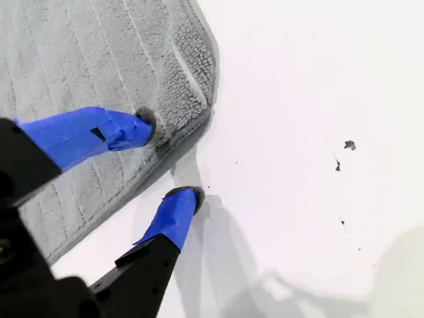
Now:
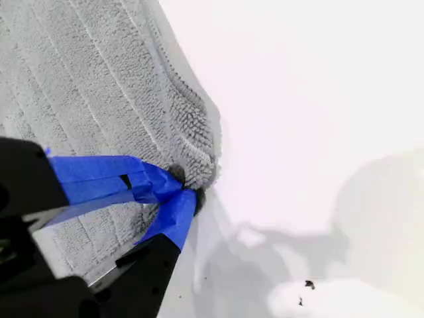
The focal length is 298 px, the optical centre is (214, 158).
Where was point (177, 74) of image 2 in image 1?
out of view
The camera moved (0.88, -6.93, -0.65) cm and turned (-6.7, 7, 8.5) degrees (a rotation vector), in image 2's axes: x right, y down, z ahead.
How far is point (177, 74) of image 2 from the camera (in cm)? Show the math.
Same point in image 1: out of view, so can't triangulate
Depth ≈ 14.1 cm
